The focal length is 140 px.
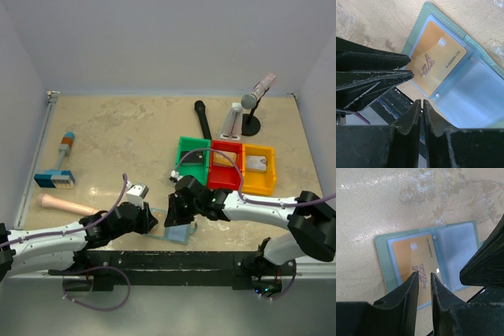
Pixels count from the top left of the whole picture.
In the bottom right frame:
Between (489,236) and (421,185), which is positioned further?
(421,185)

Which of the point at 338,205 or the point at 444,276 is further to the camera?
the point at 444,276

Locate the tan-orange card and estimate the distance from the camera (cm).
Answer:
(410, 255), 17.1 cm

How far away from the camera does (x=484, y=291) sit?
0.23 m

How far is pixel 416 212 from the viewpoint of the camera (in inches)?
7.42

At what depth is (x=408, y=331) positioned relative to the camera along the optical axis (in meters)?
0.07

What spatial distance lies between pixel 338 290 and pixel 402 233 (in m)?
0.09

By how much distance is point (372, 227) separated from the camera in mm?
166

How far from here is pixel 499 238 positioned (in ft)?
0.35

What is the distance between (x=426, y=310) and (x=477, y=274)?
97mm

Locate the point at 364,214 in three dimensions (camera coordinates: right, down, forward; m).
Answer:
(-0.064, -0.043, 0.163)

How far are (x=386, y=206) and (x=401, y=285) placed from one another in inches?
4.30

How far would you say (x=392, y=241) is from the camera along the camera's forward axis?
0.17m

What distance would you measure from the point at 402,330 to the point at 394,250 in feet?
0.37

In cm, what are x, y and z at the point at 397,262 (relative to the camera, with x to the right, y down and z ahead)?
(-2.7, 1.2, 16.6)

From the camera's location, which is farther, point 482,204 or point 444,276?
point 482,204

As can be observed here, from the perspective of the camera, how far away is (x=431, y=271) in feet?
0.60

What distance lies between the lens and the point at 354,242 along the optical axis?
158 mm
